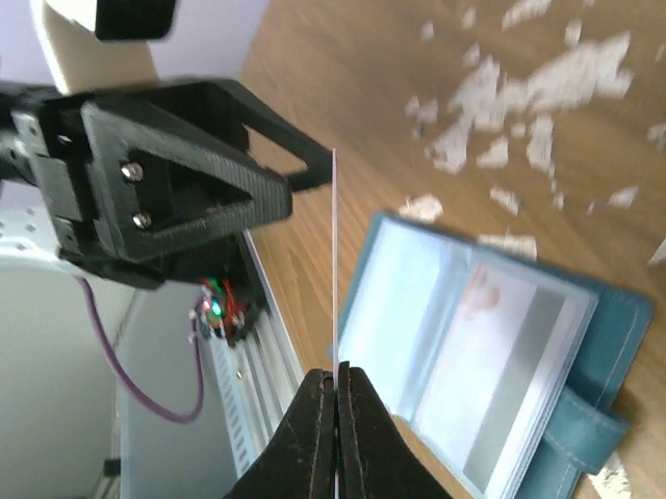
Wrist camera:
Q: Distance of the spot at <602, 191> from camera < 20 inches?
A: yes
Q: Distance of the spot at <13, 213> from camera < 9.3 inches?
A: no
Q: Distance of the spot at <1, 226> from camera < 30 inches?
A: yes
